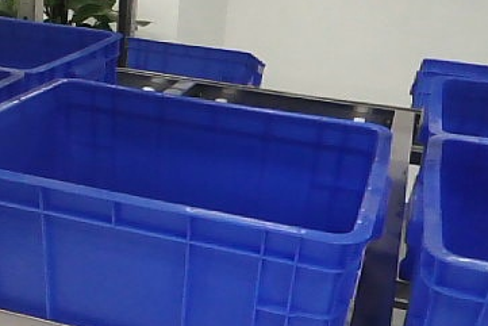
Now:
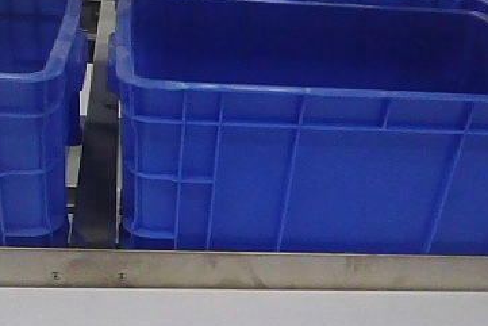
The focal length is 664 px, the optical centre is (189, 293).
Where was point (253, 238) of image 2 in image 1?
out of view
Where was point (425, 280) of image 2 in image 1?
out of view
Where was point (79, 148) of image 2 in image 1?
hidden
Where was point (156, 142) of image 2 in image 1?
[451, 313]
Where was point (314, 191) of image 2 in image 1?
out of view
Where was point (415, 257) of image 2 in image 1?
out of view
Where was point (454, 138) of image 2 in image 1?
out of view
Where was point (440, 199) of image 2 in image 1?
out of view
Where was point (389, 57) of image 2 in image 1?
out of view
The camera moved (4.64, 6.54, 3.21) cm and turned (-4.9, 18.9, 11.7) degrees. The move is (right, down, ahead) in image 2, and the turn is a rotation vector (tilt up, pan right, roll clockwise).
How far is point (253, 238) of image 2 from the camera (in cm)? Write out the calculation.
Same point in image 1: out of view, so can't triangulate
Depth: about 59.2 cm
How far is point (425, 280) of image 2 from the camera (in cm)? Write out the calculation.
Same point in image 1: out of view, so can't triangulate
Depth: about 61.2 cm
